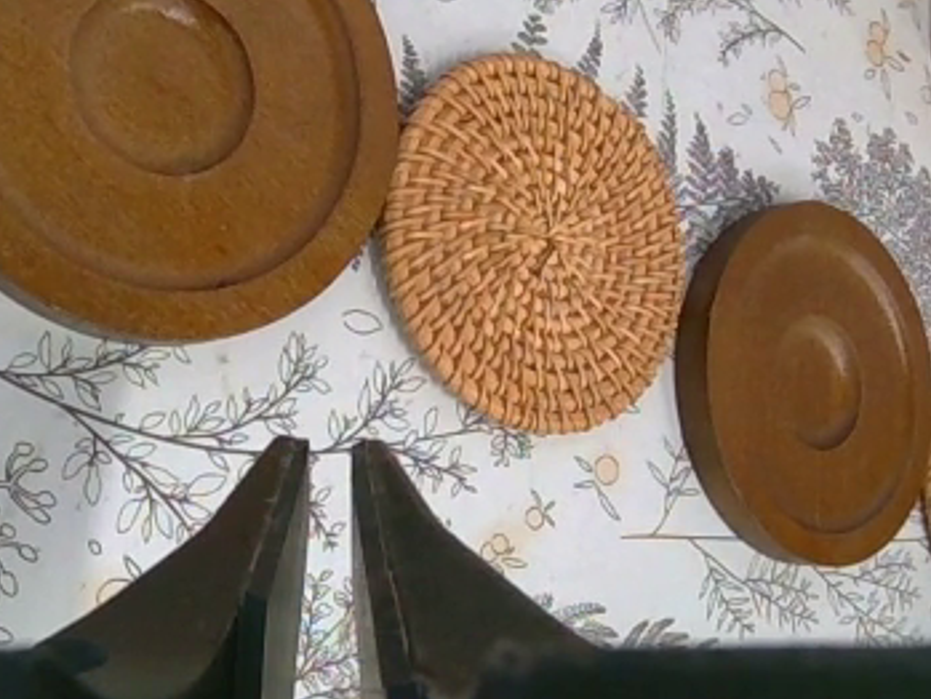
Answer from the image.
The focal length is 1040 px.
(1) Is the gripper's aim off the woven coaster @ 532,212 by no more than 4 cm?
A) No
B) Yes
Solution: A
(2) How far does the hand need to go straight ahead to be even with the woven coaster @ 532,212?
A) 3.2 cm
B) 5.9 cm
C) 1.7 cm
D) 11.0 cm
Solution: D
